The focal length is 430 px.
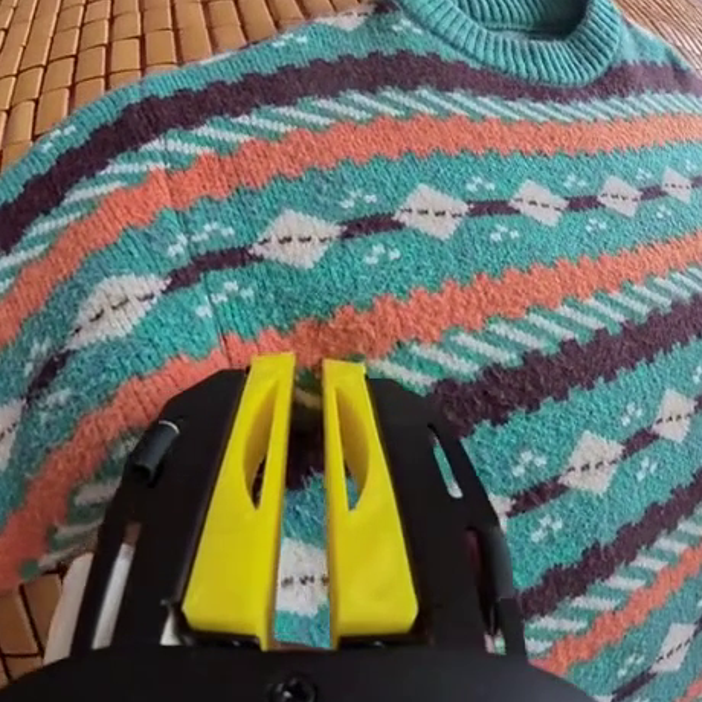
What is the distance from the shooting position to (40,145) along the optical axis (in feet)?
0.571

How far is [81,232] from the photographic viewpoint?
16.4 cm

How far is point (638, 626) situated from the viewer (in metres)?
0.178

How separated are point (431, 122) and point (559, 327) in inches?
5.24

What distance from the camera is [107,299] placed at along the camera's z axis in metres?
0.157

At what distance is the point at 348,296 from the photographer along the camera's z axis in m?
0.188

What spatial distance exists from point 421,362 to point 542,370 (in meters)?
0.064

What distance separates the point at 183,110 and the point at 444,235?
150mm

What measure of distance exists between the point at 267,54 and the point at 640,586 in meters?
0.367

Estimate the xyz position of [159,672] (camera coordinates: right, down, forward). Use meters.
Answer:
(-0.025, 0.043, 0.044)

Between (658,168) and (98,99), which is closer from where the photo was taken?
(98,99)

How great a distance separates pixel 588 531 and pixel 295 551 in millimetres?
144

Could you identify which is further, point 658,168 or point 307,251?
point 658,168

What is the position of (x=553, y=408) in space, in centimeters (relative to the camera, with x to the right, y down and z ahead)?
(9.9, 2.7, 19.6)

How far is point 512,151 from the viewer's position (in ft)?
0.768

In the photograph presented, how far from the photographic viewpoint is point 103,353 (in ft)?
0.491

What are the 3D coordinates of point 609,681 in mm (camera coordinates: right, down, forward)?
(146, 177, 168)

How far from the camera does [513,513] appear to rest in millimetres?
180

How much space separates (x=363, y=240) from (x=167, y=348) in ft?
0.333

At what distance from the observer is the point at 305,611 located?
0.151 metres
